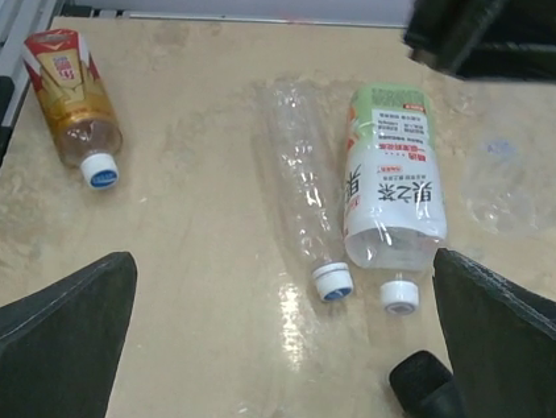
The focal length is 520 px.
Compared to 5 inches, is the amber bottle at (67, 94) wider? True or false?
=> false
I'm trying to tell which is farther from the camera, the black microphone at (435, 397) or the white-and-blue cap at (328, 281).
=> the white-and-blue cap
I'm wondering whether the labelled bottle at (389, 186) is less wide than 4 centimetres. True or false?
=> false
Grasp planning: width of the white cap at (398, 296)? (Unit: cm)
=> 3 centimetres
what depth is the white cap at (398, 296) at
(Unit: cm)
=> 40 centimetres
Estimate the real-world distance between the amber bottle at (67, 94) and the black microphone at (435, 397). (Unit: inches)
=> 16 inches
